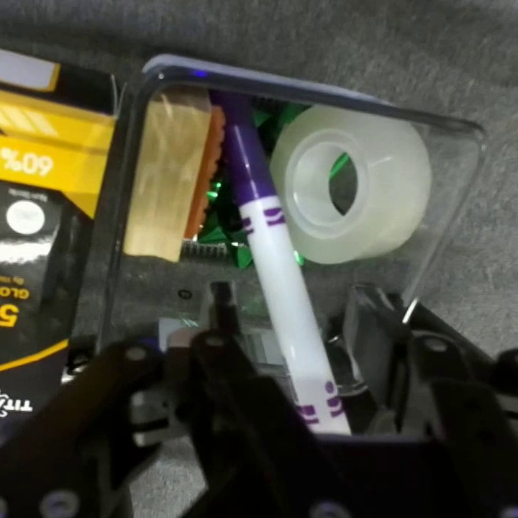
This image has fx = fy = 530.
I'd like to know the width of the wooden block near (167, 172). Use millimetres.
Approximately 19 mm.

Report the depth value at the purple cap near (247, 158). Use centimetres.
Maybe 18 cm.

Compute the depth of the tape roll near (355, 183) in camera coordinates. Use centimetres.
Maybe 18 cm.

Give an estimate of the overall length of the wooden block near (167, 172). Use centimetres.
Estimated 5 cm.

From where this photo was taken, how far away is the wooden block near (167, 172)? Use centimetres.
About 16 cm from the camera.

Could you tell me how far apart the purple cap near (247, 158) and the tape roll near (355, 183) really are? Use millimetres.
Around 38 mm.

